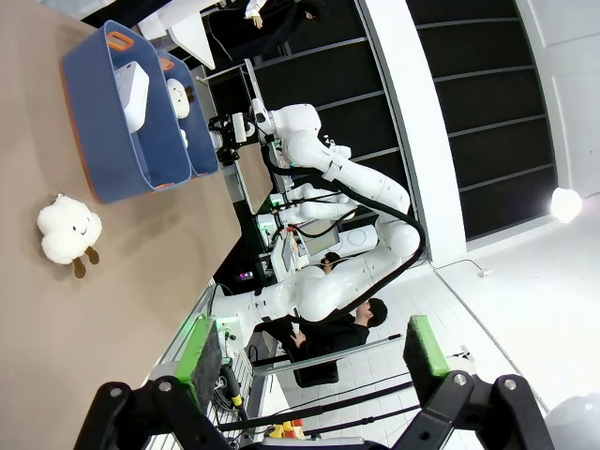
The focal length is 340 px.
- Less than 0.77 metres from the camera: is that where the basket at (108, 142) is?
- Yes
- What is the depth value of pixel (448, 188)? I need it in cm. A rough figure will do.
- 347 centimetres
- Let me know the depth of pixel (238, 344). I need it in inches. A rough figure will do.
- 43 inches
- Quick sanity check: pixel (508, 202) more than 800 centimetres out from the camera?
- No
